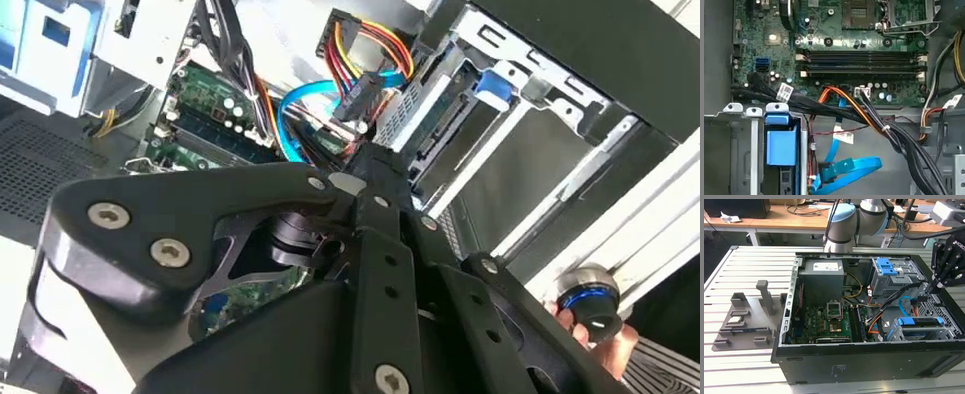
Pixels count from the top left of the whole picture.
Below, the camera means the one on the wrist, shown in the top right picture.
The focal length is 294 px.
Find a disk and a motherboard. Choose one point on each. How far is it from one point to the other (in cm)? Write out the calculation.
Disk: at (787, 188), depth ~ 22.6 cm
Motherboard: at (846, 19), depth ~ 37.1 cm
Difference across the image ~ 18.9 cm
Depth difference = 37.1 - 22.6 = 14.5 cm
Straight-line distance = sqrt(difference across the image**2 + depth difference**2) = sqrt(18.9**2 + 14.5**2) = 23.8 cm
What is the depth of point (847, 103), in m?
0.33
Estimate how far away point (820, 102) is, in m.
0.34
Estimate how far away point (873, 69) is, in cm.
35.0
